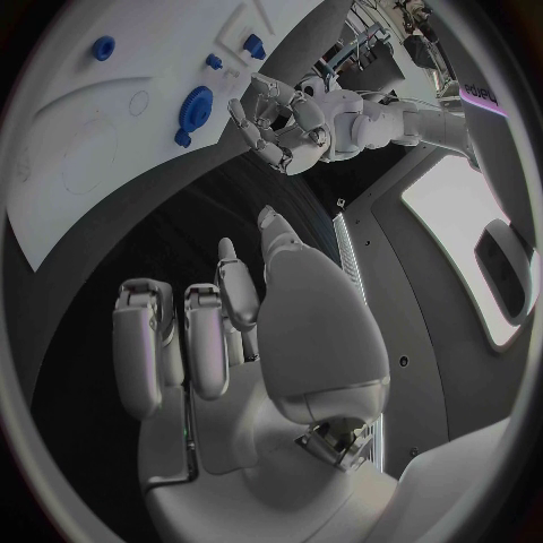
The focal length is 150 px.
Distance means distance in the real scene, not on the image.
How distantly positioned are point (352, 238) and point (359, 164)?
3.837 ft

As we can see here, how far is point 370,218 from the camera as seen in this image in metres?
2.21

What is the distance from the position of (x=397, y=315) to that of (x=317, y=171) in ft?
7.37

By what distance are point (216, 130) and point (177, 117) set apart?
0.16 meters

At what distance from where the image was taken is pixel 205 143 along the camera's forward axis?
0.27 m

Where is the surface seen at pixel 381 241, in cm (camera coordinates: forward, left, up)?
(188.1, -170.7, 35.3)

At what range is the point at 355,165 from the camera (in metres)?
2.31

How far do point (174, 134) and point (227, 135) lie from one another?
0.804ft

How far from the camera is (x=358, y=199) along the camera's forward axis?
8.657 ft

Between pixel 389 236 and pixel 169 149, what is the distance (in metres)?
2.54

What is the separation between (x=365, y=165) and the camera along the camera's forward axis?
7.467ft

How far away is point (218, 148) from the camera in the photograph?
1.230 feet

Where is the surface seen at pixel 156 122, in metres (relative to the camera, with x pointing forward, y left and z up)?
(0.120, 0.133, 0.143)

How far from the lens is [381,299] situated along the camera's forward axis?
1.57m

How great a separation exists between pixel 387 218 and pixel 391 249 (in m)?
0.52

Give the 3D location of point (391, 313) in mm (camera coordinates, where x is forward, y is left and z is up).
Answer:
(1398, -1452, -402)

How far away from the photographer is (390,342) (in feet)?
4.21

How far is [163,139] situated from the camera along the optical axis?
15.2 cm
